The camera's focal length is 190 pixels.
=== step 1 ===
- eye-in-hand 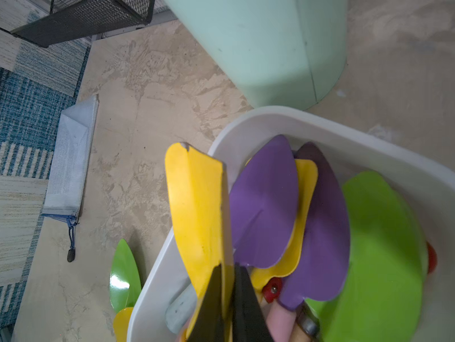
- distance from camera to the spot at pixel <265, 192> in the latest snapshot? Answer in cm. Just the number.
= 15.9
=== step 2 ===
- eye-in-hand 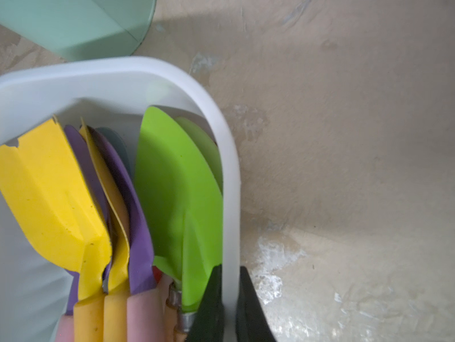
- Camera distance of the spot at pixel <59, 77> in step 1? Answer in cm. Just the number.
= 47.9
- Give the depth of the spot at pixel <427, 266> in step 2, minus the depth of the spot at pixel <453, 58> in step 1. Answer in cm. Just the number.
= -2.4
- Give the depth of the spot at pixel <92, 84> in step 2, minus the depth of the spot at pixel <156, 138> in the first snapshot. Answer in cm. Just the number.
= -19.7
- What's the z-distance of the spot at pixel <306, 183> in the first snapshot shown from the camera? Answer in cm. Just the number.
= 13.8
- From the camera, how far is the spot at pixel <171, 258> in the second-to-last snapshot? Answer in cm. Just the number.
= 17.4
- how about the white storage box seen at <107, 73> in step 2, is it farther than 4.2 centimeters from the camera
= Yep.
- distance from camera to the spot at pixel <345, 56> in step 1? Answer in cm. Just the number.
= 16.9
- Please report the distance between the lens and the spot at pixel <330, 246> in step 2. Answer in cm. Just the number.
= 12.7
